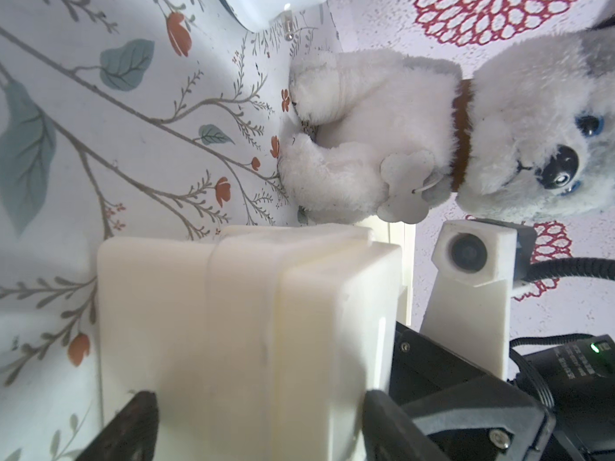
pixel (484, 303) camera depth ... 0.175 meters
pixel (186, 286) distance from viewpoint ... 0.082 meters
depth of pixel (549, 57) ... 0.195 meters
pixel (296, 187) vs pixel (530, 28) nearer ... pixel (296, 187)
pixel (237, 286) depth (from camera) ... 0.075 meters
pixel (276, 248) camera range ... 0.077 meters
